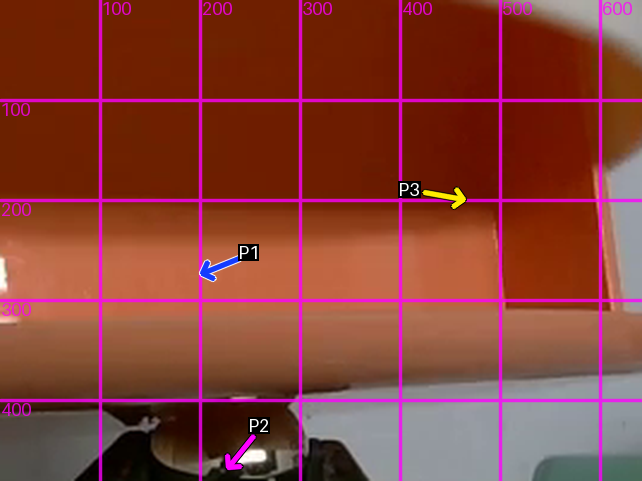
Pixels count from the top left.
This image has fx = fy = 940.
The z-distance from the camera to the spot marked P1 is 7 inches.
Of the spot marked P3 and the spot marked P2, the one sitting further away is the spot marked P3.
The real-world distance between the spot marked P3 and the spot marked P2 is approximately 4 inches.
